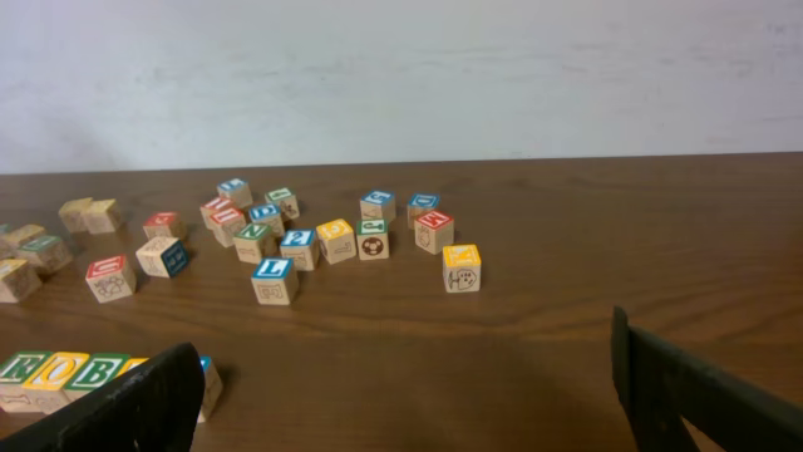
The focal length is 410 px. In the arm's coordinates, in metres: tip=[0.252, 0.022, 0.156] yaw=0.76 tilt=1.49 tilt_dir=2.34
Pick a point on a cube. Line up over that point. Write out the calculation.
Cube: at (274, 278)
Where the gripper would land: below the picture
Gap right in the picture ~ -0.115 m
Gap up in the picture ~ 0.214 m
Picture right, in the arm's axes = (cos(yaw), sin(yaw)) = (cos(0.76), sin(0.76)) = (0.725, 0.689)
Picture up, in the arm's axes = (-sin(yaw), cos(yaw)) = (-0.689, 0.725)
Move = gap right * picture right + gap up * picture up = -0.115 * (0.725, 0.689) + 0.214 * (-0.689, 0.725) = (-0.231, 0.076) m
New position = tip + move = (0.252, 0.022) + (-0.231, 0.076) = (0.021, 0.098) m
Length of the move = sqrt((-0.231)**2 + 0.076**2) = 0.243 m
Lined up before moving (within 0.02 m)? 0.243 >= 0.02, so no
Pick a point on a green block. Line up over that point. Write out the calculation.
Green block: at (23, 363)
Where the gripper would land: below the picture
Gap right in the picture ~ -0.273 m
Gap up in the picture ~ 0.132 m
Picture right, in the arm's axes = (cos(yaw), sin(yaw)) = (cos(0.76), sin(0.76)) = (0.725, 0.689)
Picture up, in the arm's axes = (-sin(yaw), cos(yaw)) = (-0.689, 0.725)
Move = gap right * picture right + gap up * picture up = -0.273 * (0.725, 0.689) + 0.132 * (-0.689, 0.725) = (-0.289, -0.092) m
New position = tip + move = (0.252, 0.022) + (-0.289, -0.092) = (-0.037, -0.070) m
Length of the move = sqrt((-0.289)**2 + (-0.092)**2) = 0.303 m
Lined up before moving (within 0.02 m)? 0.303 >= 0.02, so no
